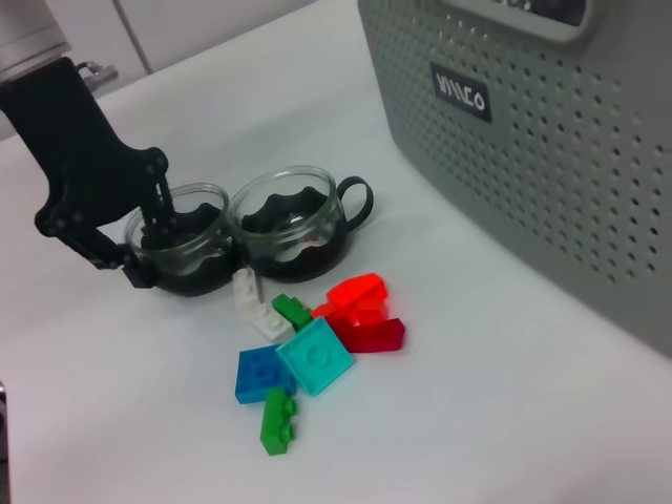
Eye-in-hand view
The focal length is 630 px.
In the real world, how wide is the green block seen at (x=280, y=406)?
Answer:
1.6 centimeters
